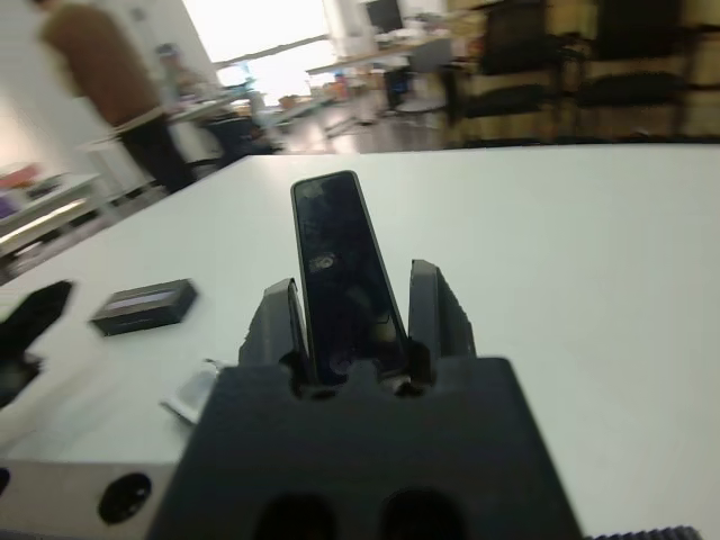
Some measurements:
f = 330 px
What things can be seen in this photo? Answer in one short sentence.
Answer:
A black gripper holding a dark glossy rectangular object, a white table, a small dark block, chairs, desks and a standing person are in view.
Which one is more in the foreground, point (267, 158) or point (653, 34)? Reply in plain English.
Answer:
point (267, 158)
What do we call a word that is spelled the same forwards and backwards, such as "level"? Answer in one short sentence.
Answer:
It is called a palindrome.
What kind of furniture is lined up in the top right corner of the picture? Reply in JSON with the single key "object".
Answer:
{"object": "chairs"}
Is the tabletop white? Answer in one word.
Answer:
Yes
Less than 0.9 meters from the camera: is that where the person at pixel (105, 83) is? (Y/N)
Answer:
N
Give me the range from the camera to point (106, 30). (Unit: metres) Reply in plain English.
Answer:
It's 1.69 meters away.
